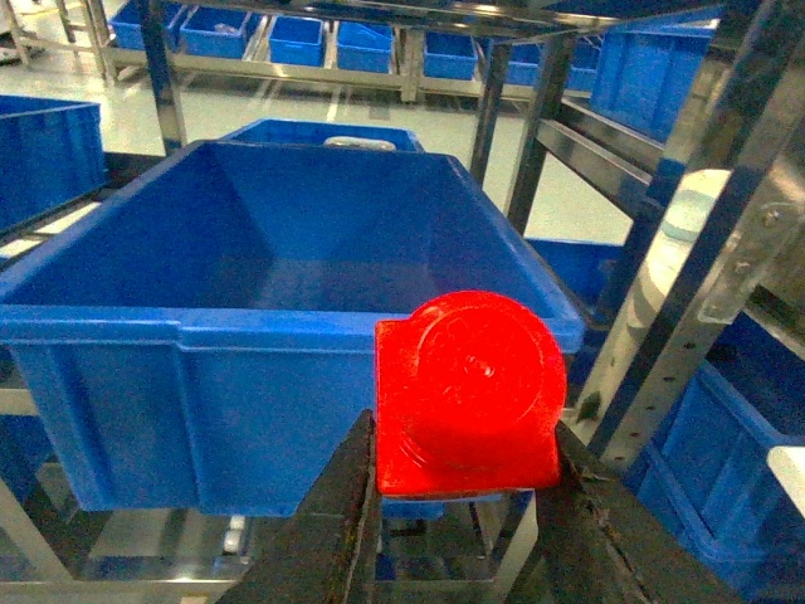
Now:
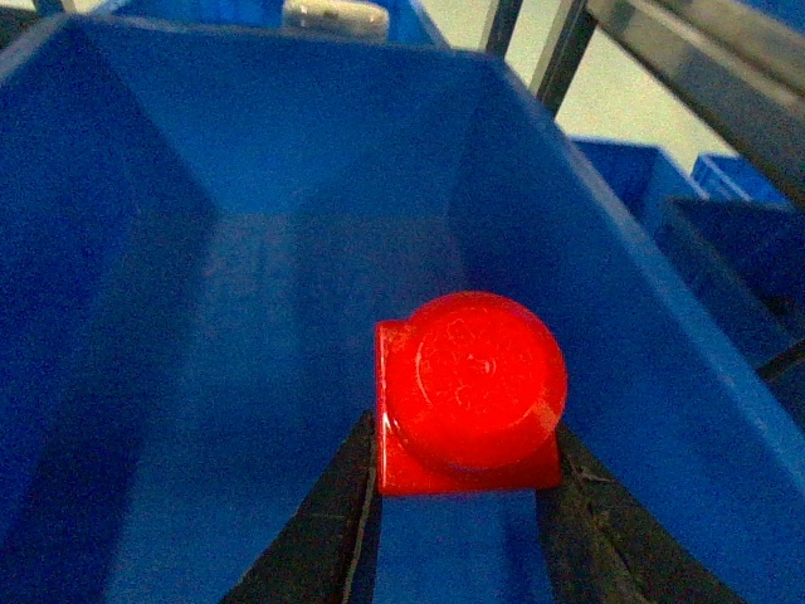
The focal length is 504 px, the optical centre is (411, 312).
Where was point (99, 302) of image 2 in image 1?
[200, 297]
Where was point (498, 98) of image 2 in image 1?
[449, 179]
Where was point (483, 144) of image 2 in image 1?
[443, 208]
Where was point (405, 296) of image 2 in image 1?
[393, 304]
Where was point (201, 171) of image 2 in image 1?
[266, 231]
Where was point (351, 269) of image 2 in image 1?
[358, 290]
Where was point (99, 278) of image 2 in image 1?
[201, 283]
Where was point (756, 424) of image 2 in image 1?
[518, 269]
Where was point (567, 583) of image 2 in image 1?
on the gripper
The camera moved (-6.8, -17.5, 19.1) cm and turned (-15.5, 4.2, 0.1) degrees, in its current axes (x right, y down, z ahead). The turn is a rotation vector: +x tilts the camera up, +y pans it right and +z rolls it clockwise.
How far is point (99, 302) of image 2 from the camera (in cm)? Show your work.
Same point in image 1: (200, 297)
Lens distortion: small
Without the rotation = (200, 297) rotated by (15.5, -4.2, -0.1) degrees = (143, 153)
Disparity in y = 153 − 302 = -149 px
Pixels from centre = 153 − 312 = -159 px
Depth = (focal length × move down − pixels from centre × move ahead) ÷ disparity = (504 × (-17.5) − (-159) × 19.1) ÷ (-149) = (-8820 − (-3036.9)) ÷ (-149) = -5783.1 ÷ (-149) = 38.8 cm
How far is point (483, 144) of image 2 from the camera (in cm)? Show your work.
Same point in image 1: (443, 208)
Lens distortion: small
Without the rotation = (443, 208) rotated by (15.5, -4.2, -0.1) degrees = (407, 54)
Disparity in y = 54 − 144 = -90 px
Pixels from centre = 54 − 312 = -258 px
Depth = (focal length × move down − pixels from centre × move ahead) ÷ disparity = (504 × (-17.5) − (-258) × 19.1) ÷ (-90) = (-8820 − (-4927.8)) ÷ (-90) = -3892.2 ÷ (-90) = 43.2 cm
